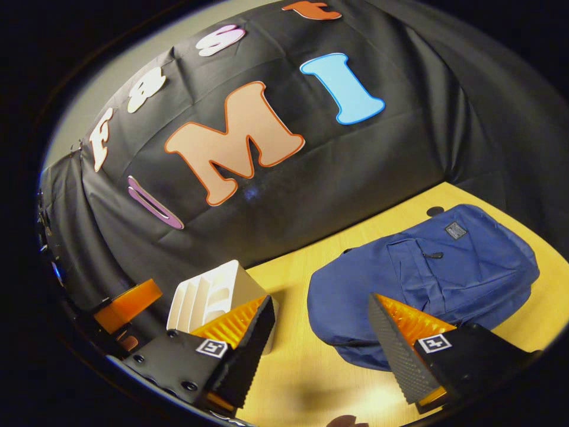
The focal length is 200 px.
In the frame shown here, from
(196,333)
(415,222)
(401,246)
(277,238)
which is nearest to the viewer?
(196,333)

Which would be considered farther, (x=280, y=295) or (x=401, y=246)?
(x=280, y=295)

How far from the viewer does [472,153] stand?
1.590ft

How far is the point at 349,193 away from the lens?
2.065 ft

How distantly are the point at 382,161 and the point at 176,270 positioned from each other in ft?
3.708

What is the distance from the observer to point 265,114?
0.515 meters

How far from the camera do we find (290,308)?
48.0 cm

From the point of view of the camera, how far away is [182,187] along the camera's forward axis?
62.1 cm

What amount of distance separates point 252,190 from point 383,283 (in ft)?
1.641

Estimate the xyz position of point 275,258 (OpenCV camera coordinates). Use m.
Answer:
(-0.041, 0.214, 0.785)

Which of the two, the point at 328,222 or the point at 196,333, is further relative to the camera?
the point at 328,222

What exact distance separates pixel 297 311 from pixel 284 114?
2.169ft

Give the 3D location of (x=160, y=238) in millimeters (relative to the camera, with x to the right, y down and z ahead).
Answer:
(-618, 129, 777)

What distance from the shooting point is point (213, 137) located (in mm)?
534

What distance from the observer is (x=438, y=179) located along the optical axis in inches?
23.38

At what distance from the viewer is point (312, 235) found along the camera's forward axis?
0.714 metres

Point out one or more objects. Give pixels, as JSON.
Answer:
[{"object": "yellow wooden table", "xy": [310, 379]}]

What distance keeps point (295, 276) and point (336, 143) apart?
52.0 centimetres
